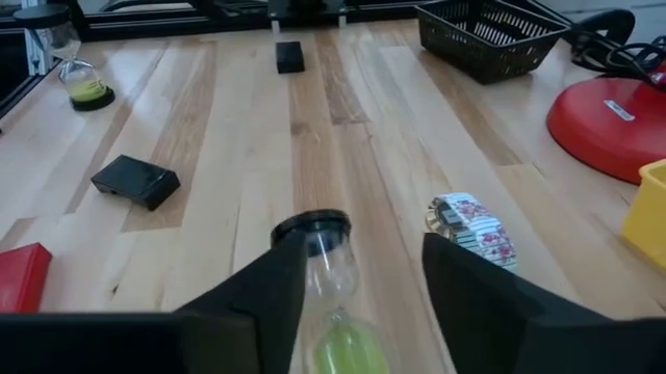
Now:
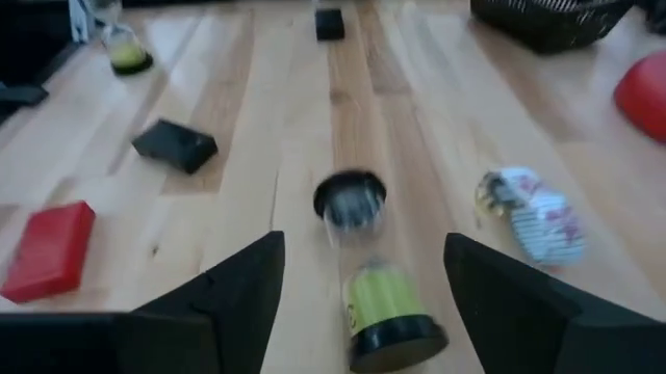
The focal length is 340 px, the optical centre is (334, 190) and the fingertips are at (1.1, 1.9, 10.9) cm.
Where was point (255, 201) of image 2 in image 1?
[217, 235]
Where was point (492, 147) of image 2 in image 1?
[442, 171]
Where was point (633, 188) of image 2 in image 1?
[562, 206]
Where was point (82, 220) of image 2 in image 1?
[38, 262]
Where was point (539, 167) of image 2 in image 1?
[481, 191]
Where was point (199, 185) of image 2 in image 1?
[161, 221]
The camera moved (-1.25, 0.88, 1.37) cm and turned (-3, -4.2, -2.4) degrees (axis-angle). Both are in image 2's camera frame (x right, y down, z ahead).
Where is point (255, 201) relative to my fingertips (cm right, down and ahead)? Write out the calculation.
Same point in image 1: (217, 235)
Lens distortion: small
Corrected for the turn = (217, 235) rotated by (3, 4.2, 2.4) degrees = (243, 212)
Parallax in x = 243 - 255 = -12 px
Pixels from centre = 243 - 334 = -91 px
Depth = (focal length * move right - pixels from centre * move ahead) / parallax = (340 * (-1.25) - (-91) * 1.37) / (-12) = (-425 - (-124.67)) / (-12) = -300.33 / (-12) = 25.0 cm
Right of the camera = (x - centre x) * depth / focal length = (255 - 334) * 25.0 / 340 = -5.8 cm
Down from the camera = (y - centre y) * depth / focal length = (201 - 190) * 25.0 / 340 = 0.8 cm
Offset = (right, down, depth) - fingertips = (-5.8, 0.8, 25.0) - (1.1, 1.9, 10.9) = (-6.9, -1.1, 14.1) cm
Between the fingers? no
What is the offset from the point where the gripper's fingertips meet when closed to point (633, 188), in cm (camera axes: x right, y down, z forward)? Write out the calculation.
Same point in image 1: (562, 206)
Lens distortion: small
Corrected for the turn = (562, 206) rotated by (3, 4.2, 2.4) degrees = (599, 199)
Parallax in x = 599 - 633 = -34 px
Pixels from centre = 599 - 334 = 265 px
Depth = (focal length * move right - pixels from centre * move ahead) / parallax = (340 * (-1.25) - 265 * 1.37) / (-34) = (-425 - 363.05) / (-34) = -788.05 / (-34) = 23.2 cm
Right of the camera ≈ 20.6 cm
Down from the camera ≈ -0.2 cm
Offset = (right, down, depth) - fingertips = (20.6, -0.2, 23.2) - (1.1, 1.9, 10.9) = (19.5, -2.1, 12.3) cm
Between the fingers? no
